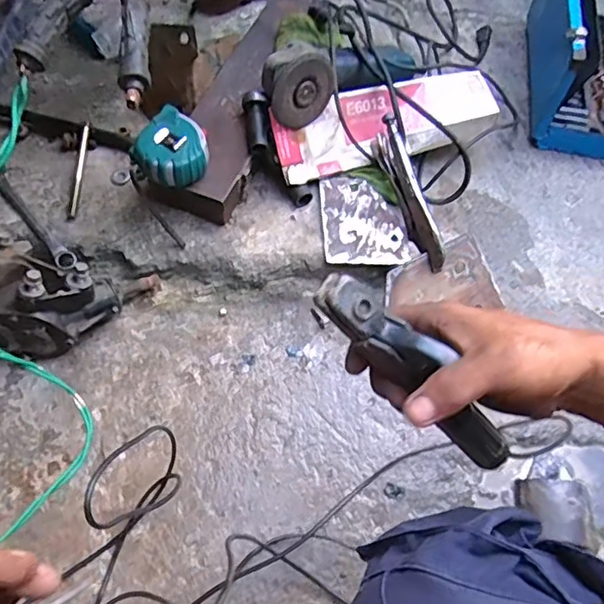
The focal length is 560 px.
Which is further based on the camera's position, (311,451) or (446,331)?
(311,451)

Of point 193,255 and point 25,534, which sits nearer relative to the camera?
point 25,534

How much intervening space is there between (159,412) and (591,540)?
520 millimetres

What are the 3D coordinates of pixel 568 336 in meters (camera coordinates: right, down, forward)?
(0.155, 0.020, 0.327)

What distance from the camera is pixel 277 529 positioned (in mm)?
623

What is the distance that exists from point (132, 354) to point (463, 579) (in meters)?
0.532

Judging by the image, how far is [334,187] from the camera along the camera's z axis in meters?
0.792

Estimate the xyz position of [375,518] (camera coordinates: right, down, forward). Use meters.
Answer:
(0.083, 0.245, 0.635)

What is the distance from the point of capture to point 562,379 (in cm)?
31.7

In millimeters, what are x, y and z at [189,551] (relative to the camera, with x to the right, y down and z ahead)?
(-121, 269, 608)

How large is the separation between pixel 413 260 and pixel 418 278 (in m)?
0.025

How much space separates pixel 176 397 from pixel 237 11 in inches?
27.57

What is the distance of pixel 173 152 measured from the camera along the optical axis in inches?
27.35

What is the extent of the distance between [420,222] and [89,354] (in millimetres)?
458

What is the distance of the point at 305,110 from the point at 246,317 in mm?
286

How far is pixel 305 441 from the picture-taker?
0.671m

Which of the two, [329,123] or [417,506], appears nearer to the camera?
[417,506]

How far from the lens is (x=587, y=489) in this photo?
2.184 ft

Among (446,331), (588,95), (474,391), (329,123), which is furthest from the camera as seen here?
(588,95)

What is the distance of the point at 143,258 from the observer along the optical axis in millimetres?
748

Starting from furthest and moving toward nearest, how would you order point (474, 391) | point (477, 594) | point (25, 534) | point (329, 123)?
point (329, 123), point (25, 534), point (474, 391), point (477, 594)

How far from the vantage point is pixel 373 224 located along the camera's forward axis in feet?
2.530

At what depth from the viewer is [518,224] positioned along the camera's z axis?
86.0 cm
